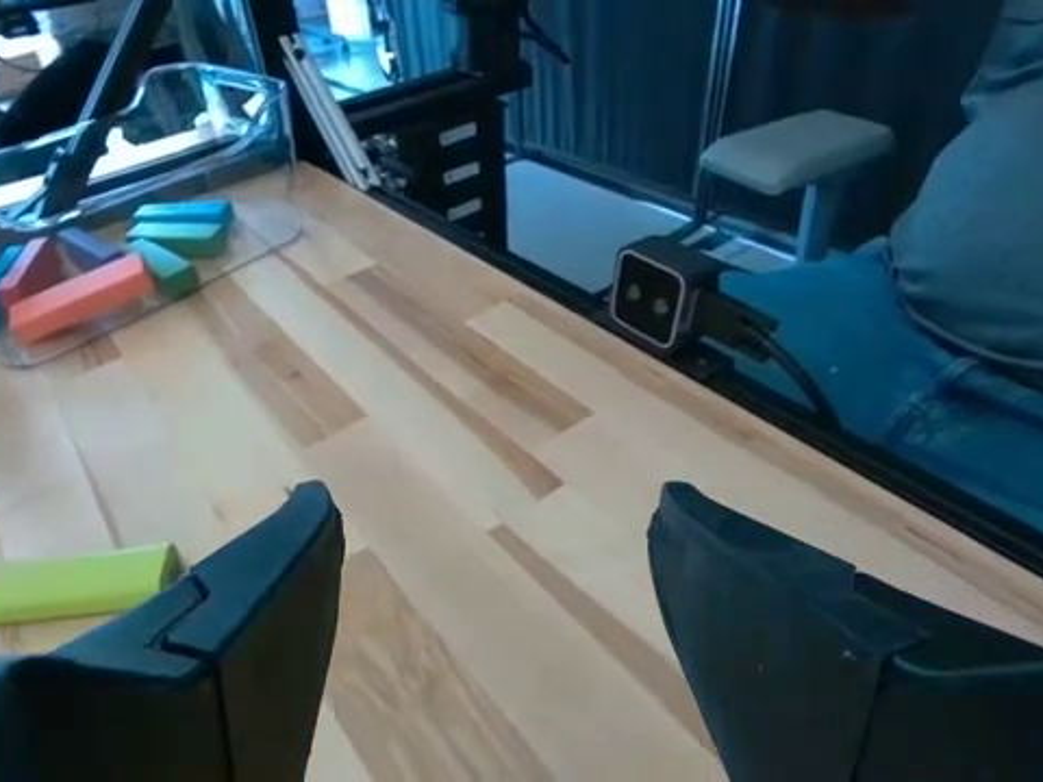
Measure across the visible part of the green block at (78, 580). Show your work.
Real size ≈ 2.4 cm
Edge pixels: (76, 557), (82, 615)
Apparent size = √((82 - 76)² + (615 - 557)²) = 58 px
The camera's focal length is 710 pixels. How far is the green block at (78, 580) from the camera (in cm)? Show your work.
Depth = focal length × real size / apparent size = 710 × 2.4 / 58 = 29.4 cm
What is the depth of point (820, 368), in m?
0.576
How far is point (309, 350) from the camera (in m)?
0.413
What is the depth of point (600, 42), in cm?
223.7
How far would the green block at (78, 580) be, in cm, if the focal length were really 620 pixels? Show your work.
Depth = focal length × real size / apparent size = 620 × 2.4 / 58 = 25.7 cm
